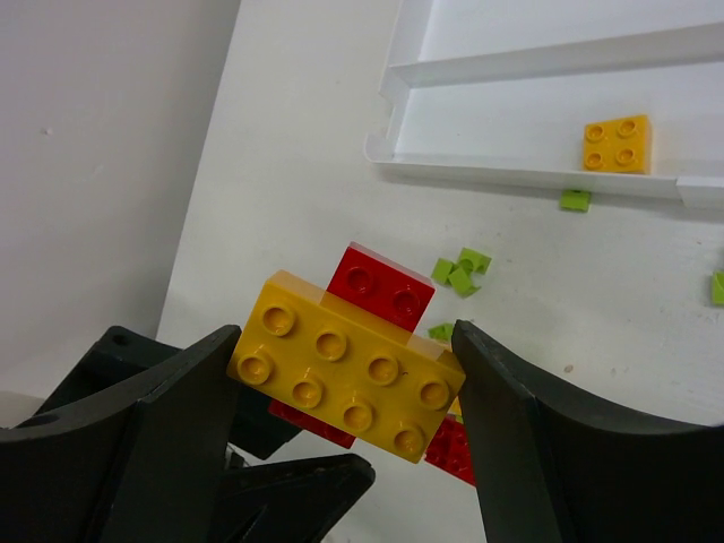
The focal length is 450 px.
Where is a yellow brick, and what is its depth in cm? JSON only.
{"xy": [378, 381], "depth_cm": 11.9}
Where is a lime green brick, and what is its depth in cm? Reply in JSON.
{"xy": [574, 200], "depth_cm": 27.3}
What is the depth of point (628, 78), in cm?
26.5
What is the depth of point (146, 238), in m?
0.65
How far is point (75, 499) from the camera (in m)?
0.06
